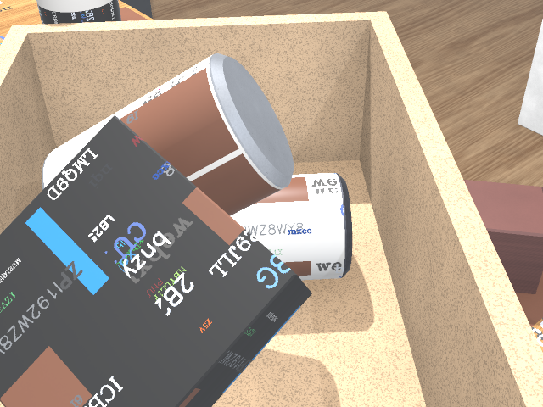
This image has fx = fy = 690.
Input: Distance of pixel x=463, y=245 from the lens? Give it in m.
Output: About 0.294 m
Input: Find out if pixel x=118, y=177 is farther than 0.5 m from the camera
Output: No
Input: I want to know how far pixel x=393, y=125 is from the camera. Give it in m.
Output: About 0.417 m
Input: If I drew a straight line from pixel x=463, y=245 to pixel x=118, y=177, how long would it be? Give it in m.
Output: About 0.147 m
